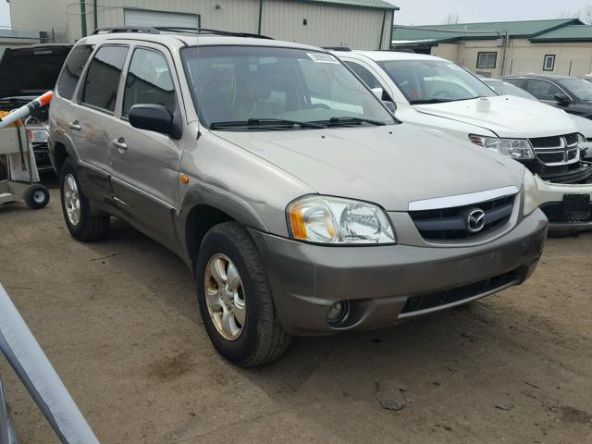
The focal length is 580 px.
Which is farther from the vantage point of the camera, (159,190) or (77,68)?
(77,68)

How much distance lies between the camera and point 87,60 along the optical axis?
16.8 ft

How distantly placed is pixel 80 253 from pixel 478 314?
11.3 ft

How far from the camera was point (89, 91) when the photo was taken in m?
4.98

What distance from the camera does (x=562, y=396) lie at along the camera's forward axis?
3.09 metres

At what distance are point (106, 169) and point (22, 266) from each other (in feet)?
3.95

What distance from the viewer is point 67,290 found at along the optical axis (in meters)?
4.40

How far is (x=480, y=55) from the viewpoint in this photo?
37344 millimetres

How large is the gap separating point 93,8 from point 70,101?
14180mm

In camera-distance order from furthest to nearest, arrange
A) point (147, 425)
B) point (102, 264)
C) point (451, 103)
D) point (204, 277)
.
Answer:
point (451, 103)
point (102, 264)
point (204, 277)
point (147, 425)

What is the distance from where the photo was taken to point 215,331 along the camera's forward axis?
3404mm

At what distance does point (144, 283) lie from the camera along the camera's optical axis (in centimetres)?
455

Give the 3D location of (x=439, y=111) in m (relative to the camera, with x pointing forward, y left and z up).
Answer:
(6.25, -1.54, 1.19)

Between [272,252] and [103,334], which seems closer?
[272,252]

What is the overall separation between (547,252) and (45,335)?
14.1ft

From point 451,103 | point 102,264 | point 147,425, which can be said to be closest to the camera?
point 147,425

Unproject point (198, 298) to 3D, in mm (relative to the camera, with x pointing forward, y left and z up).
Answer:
(3514, 589, -461)

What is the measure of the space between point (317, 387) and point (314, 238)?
91 centimetres

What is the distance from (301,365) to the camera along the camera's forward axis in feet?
11.0

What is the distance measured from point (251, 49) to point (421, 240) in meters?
2.06

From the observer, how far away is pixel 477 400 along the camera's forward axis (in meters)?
3.05

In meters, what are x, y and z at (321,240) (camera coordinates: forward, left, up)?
(2.75, -0.12, -0.09)

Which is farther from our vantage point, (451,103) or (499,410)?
(451,103)
